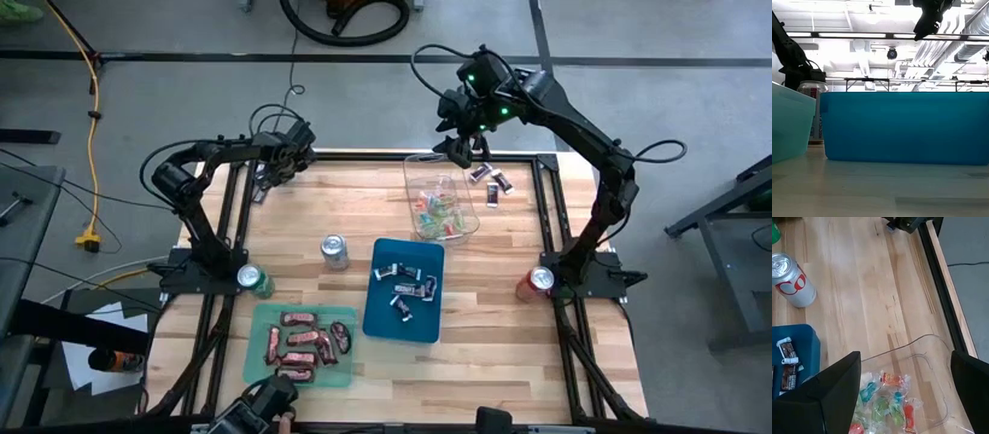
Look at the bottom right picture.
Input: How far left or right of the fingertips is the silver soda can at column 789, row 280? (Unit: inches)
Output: Maybe 7.9 in to the left.
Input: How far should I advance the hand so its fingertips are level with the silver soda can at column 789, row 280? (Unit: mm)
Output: I'd say 273 mm.
